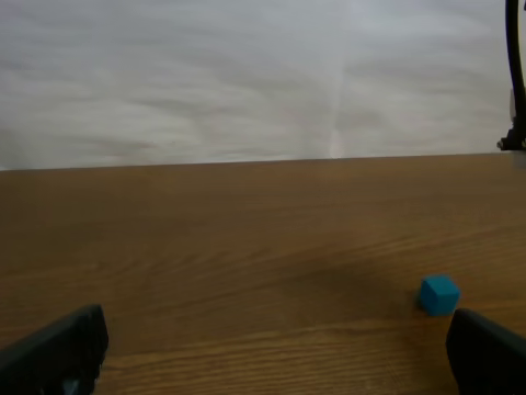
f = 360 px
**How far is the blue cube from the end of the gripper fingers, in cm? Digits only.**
28.9

